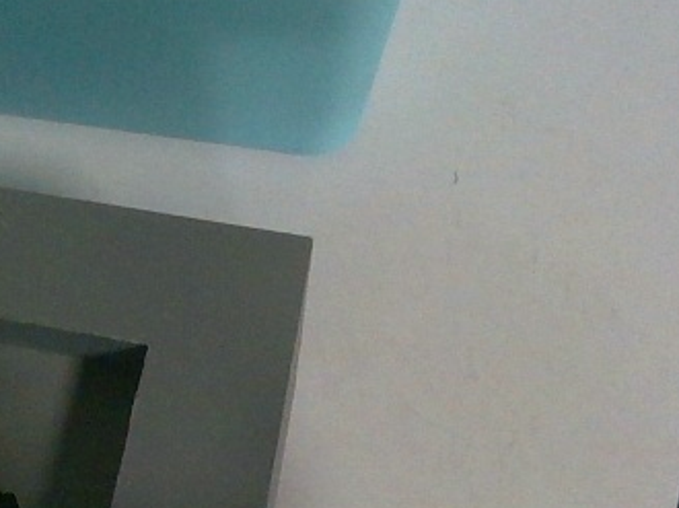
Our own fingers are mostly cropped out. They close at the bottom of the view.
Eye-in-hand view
Aligning with the slot cube at pixel (188, 346). Lateral correction? Vertical correction?
0.7in to the left, 0.3in up
What forward distance along the approach axis separates the fingertips from the slot cube at pixel (188, 346)?
0.8in
